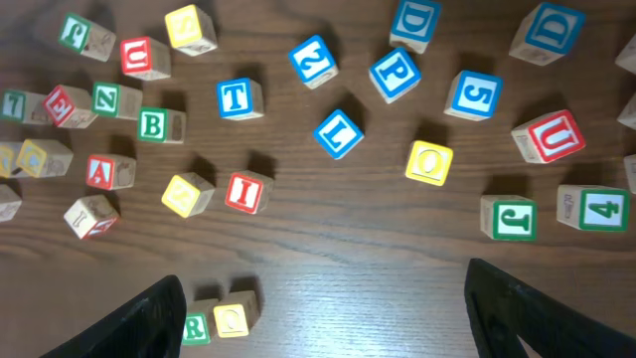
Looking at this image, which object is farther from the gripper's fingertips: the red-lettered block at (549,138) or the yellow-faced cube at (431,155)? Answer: red-lettered block
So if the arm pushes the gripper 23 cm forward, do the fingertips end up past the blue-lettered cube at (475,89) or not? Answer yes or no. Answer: yes
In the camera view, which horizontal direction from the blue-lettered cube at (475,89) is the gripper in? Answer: left
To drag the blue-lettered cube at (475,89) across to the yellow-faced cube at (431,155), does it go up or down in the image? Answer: down
